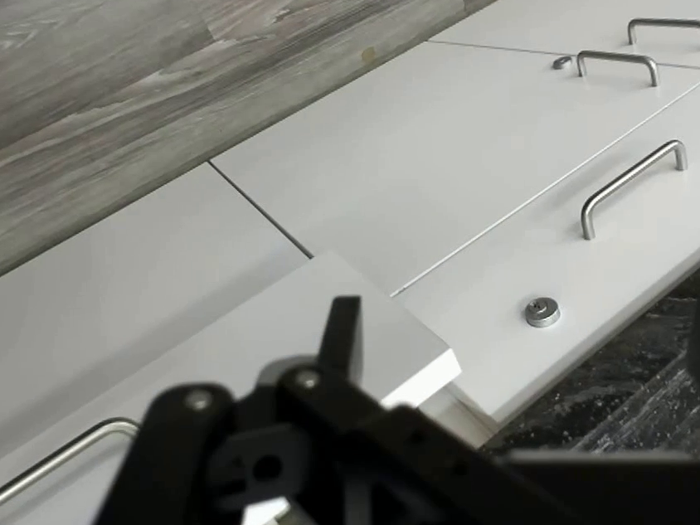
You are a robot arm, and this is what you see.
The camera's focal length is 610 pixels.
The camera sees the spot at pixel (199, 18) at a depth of 98 centimetres.
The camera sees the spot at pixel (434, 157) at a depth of 62 centimetres.
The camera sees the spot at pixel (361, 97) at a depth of 88 centimetres.
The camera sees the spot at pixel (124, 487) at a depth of 9 centimetres.
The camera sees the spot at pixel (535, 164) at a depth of 53 centimetres.
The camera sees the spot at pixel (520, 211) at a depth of 48 centimetres.
